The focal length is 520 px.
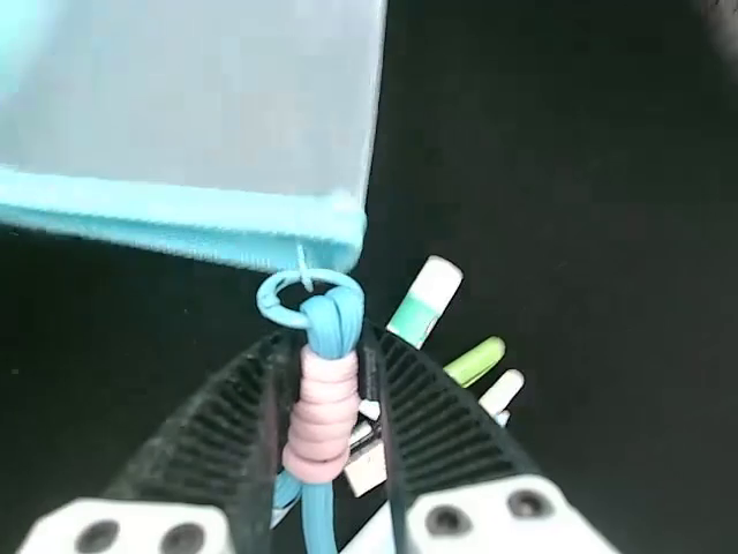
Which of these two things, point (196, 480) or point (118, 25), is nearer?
point (196, 480)

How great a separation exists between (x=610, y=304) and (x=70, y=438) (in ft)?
0.928

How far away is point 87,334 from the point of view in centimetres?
23.0

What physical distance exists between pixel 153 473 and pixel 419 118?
8.88 inches

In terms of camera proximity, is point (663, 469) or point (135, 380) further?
point (663, 469)

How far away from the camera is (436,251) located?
274 millimetres

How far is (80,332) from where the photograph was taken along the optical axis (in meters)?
0.229

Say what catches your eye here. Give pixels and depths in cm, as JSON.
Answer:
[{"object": "pouch", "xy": [196, 104], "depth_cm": 24.2}, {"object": "white pen", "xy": [502, 392], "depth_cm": 27.9}, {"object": "green-capped marker", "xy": [475, 361], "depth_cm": 26.8}]

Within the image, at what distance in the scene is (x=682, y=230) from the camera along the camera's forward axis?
31.3 centimetres

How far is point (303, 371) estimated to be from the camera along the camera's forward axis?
0.129 meters

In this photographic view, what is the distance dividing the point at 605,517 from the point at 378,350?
0.251 m

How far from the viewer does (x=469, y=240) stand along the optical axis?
0.278m

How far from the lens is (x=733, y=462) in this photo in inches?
12.65

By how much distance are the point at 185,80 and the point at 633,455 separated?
313mm

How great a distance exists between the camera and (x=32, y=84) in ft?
0.739

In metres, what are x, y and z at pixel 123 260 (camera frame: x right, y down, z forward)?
(-0.106, -0.004, 0.234)

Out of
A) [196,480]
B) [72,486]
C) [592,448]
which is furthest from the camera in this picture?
[592,448]

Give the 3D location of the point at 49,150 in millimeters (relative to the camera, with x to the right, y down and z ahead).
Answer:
(-135, -52, 226)
